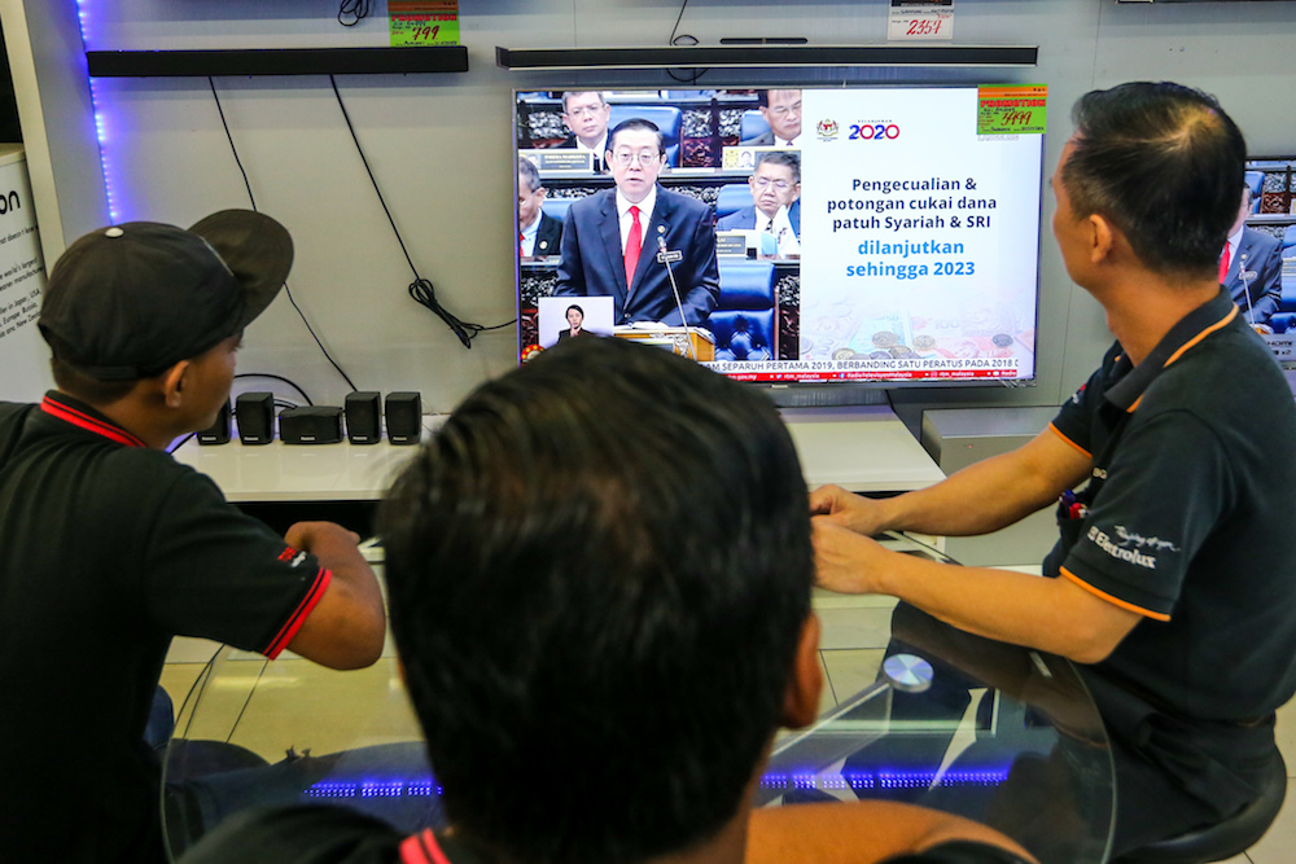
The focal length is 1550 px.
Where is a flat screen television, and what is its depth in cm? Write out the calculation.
Pixel: (787, 231)
Edge pixels: (519, 207), (1036, 254)
Apparent span = √((1036 − 519)² + (254 − 207)²) = 519 px
True span ≈ 122.0 cm
Distance from the camera = focal length × true span ÷ apparent span = 1550 × 122.0 ÷ 519 = 364.4 cm
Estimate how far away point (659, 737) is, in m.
1.479
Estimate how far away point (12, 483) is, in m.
2.060
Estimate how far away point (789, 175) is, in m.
3.629
